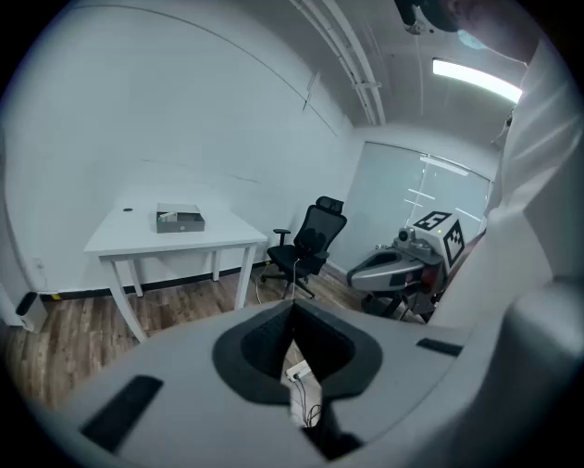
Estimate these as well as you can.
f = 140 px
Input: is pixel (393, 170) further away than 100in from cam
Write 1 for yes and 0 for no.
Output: 0
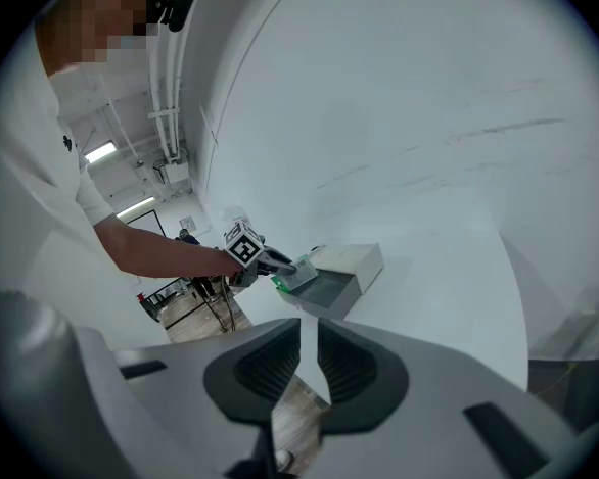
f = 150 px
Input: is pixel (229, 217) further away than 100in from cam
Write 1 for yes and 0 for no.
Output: 0
